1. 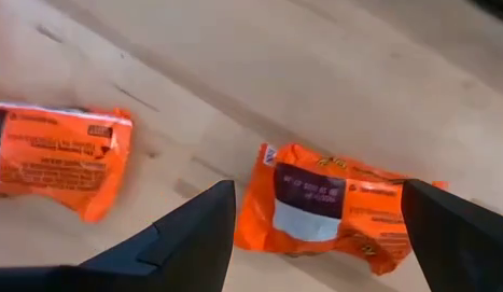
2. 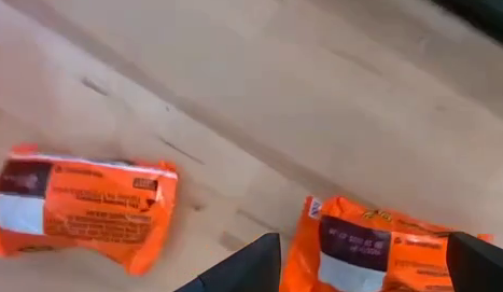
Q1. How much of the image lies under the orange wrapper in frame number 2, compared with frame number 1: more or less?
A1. less

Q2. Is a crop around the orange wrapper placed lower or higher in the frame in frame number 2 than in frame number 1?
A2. lower

